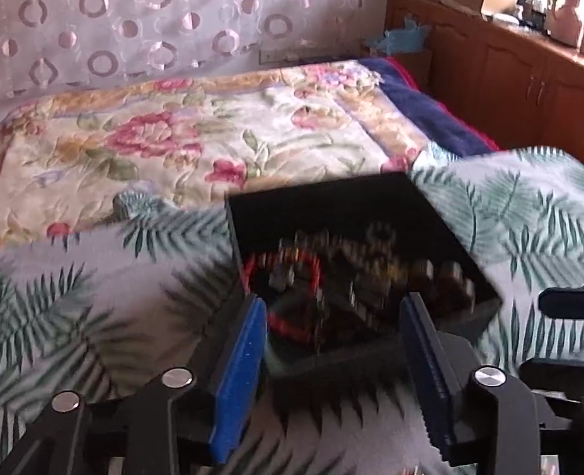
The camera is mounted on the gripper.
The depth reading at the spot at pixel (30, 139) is 90.8 cm.
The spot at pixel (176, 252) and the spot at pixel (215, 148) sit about 68.7 cm from each other.
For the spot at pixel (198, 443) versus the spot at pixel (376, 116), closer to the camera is the spot at pixel (198, 443).
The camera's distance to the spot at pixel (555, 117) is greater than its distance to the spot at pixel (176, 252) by 87.3 cm.
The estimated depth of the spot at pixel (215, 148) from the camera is 92.6 cm.
